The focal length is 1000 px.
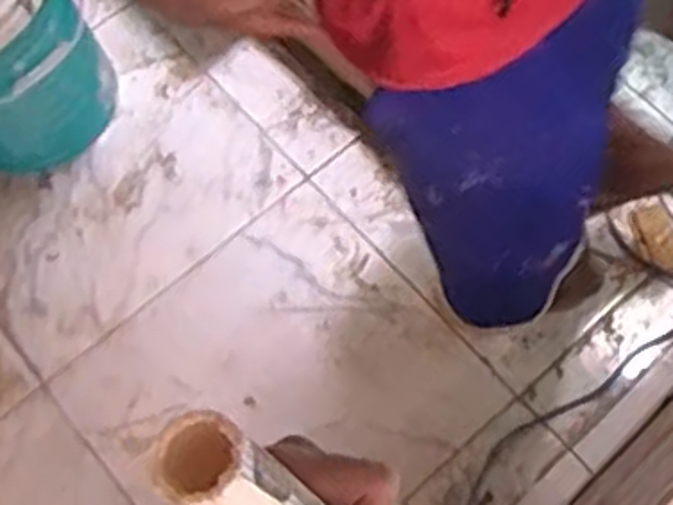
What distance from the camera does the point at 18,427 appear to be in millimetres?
1599

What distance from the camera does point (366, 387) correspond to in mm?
1527

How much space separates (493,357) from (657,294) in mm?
273

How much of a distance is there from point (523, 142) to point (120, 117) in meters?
1.172

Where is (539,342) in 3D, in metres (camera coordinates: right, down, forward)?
(0.307, 0.136, 1.489)

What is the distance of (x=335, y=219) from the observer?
1.642 meters

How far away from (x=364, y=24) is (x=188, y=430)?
47.0 cm

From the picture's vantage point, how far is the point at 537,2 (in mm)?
633

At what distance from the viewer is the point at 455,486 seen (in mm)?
1442

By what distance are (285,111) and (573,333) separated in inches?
24.64

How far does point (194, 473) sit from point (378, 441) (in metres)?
1.256

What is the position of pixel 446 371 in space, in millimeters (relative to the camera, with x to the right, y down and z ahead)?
(169, 179, 1514)

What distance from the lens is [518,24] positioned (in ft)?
2.112

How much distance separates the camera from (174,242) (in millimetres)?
1695

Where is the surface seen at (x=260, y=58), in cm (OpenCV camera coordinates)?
(-12.5, -34.0, 180.3)

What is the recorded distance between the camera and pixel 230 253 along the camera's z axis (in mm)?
1647

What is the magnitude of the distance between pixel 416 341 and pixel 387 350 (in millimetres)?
45

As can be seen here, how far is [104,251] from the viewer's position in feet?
5.572
